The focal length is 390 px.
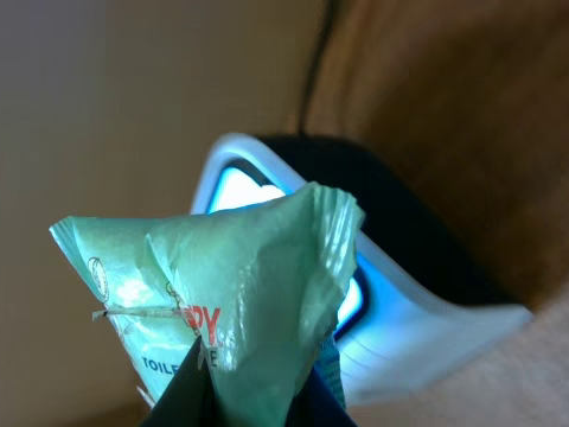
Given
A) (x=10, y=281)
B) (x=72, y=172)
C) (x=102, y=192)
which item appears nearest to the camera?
(x=72, y=172)

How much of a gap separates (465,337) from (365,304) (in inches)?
1.54

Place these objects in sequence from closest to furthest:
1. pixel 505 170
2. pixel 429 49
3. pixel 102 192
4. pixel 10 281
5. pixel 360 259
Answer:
pixel 360 259
pixel 505 170
pixel 429 49
pixel 102 192
pixel 10 281

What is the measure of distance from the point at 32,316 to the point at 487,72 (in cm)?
37.2

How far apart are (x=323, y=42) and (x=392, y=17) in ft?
0.167

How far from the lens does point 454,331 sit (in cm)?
13.4

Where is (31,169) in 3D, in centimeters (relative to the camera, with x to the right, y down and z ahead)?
(-14.7, -2.6, 21.1)

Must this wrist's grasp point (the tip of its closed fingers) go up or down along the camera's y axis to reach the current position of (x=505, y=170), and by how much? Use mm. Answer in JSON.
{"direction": "up", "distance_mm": 52}

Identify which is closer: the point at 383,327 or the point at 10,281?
the point at 383,327

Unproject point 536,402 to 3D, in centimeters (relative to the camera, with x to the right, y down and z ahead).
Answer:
(9.9, 7.5, 16.0)

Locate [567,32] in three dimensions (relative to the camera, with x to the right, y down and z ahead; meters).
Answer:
(0.098, -0.063, 0.142)

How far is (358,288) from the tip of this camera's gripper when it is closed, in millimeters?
57

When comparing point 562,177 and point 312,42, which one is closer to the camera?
point 562,177

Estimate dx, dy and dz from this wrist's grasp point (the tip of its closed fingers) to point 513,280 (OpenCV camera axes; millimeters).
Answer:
(100, -7, 68)

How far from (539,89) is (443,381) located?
136 millimetres

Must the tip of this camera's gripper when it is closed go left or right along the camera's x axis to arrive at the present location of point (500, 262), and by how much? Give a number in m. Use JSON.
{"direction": "right", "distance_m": 0.097}

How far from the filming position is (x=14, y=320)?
0.313m

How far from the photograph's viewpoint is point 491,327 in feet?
0.467

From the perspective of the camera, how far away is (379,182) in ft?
0.541

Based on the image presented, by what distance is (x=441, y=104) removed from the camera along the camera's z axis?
18.2 cm

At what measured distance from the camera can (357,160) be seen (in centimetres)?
17.1

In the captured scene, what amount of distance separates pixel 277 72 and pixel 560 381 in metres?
0.205

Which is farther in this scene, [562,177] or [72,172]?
[72,172]

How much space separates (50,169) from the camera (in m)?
0.216

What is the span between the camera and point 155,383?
0.297 feet

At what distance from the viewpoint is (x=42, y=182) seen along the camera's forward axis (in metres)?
0.219

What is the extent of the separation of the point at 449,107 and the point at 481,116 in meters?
0.016
